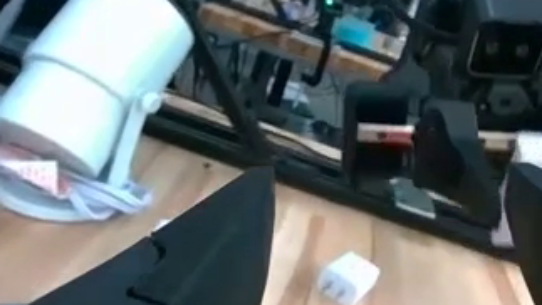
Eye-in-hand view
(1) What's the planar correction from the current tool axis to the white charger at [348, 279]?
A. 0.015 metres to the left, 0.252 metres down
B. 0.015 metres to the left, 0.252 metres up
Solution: A
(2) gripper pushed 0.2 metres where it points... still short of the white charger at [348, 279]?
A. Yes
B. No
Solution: A
